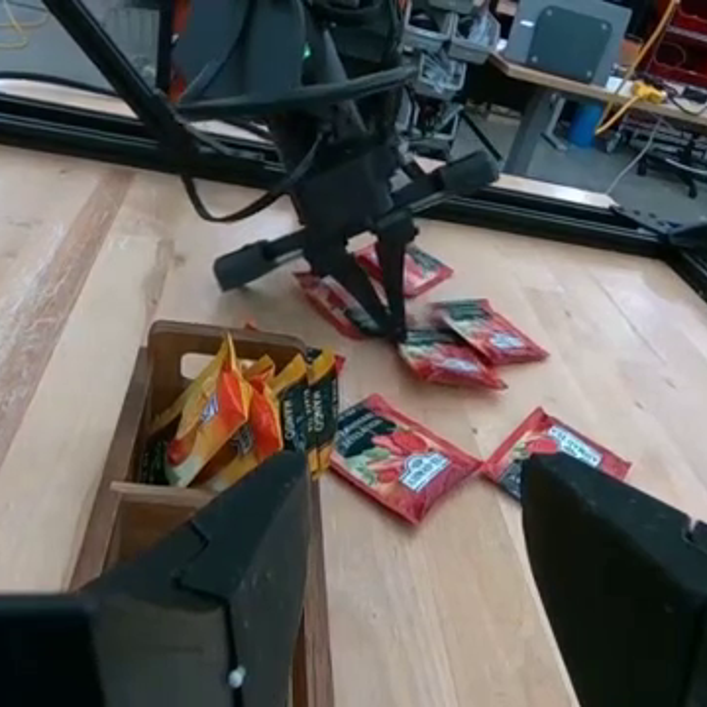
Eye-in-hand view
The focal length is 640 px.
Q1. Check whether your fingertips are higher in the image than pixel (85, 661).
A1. Yes

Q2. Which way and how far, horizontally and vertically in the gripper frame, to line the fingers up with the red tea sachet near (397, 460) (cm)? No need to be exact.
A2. 1 centimeter to the right; 11 centimeters down

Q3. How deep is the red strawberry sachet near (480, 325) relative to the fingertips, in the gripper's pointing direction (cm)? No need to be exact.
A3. 34 centimeters

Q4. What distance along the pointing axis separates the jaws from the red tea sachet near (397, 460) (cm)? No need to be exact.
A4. 19 centimeters

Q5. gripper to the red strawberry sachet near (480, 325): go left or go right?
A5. Right

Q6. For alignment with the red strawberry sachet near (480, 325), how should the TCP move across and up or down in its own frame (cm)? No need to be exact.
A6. 8 centimeters to the right; 9 centimeters down

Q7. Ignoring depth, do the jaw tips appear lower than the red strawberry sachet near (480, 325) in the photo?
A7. Yes

